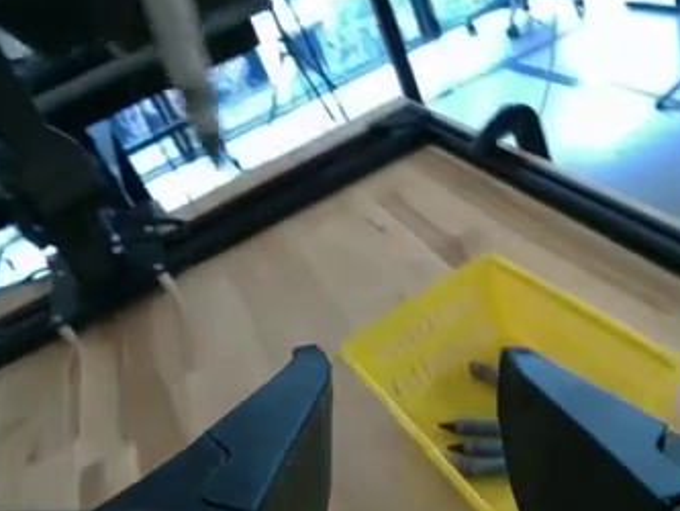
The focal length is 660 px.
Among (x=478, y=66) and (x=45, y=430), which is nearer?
(x=45, y=430)

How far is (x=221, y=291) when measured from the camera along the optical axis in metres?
0.62

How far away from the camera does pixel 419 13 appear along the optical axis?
3593 millimetres

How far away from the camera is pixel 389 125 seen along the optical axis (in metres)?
0.75

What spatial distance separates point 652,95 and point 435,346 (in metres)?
2.44

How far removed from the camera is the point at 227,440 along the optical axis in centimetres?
7.2

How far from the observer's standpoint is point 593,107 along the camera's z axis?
2.56 meters

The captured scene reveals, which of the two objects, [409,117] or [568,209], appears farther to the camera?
[409,117]

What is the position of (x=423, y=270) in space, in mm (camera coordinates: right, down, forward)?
(66, 12, 522)

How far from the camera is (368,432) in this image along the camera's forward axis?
403 millimetres

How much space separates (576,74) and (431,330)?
2.79 m

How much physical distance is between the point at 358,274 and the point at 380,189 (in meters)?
0.14

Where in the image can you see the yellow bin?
(578, 340)

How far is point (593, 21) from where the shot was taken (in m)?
3.34

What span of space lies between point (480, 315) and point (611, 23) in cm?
329.3

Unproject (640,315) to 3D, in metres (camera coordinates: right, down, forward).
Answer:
(0.182, 0.037, 0.395)

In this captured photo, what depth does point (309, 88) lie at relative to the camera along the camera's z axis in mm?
3434

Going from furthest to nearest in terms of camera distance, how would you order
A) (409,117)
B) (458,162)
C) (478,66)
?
1. (478,66)
2. (409,117)
3. (458,162)
